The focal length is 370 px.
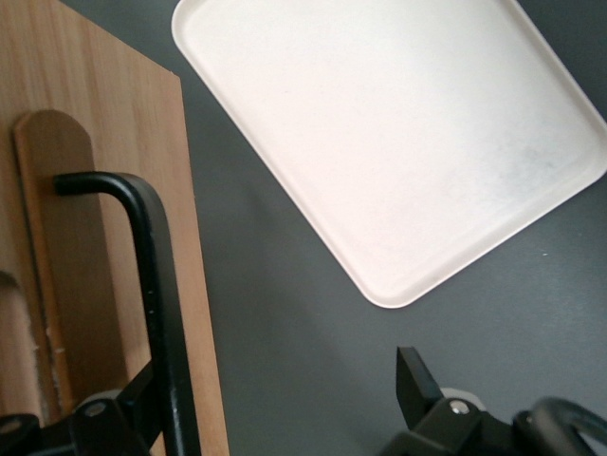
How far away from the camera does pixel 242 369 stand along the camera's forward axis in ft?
1.382

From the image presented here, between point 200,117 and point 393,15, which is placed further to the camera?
point 200,117

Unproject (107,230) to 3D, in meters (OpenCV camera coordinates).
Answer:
(-0.086, 0.001, 0.155)

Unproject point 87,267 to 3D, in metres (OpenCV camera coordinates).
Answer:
(-0.084, 0.015, 0.139)

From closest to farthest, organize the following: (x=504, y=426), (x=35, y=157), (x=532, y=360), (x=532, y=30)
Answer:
(x=504, y=426) → (x=35, y=157) → (x=532, y=30) → (x=532, y=360)

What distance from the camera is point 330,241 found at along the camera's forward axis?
384 mm

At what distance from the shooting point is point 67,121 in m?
0.141

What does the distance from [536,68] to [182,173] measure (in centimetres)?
32.7

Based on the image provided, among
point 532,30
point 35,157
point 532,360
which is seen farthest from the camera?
point 532,360

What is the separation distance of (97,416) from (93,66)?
0.150 metres

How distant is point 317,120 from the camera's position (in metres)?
0.370

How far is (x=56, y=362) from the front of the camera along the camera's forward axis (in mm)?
119

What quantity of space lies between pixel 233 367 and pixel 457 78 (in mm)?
388

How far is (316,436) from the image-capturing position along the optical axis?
418 mm

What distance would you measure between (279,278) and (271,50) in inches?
9.30

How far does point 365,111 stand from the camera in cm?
36.2

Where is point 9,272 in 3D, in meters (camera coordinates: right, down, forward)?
(-0.092, 0.013, 0.111)

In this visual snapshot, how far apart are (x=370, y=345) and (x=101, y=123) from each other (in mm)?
329

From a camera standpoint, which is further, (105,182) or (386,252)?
(386,252)

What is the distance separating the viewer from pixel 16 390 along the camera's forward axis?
112mm

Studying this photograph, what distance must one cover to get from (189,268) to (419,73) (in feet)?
0.914

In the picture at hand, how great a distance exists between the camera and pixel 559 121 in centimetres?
33.7

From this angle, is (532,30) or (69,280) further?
(532,30)
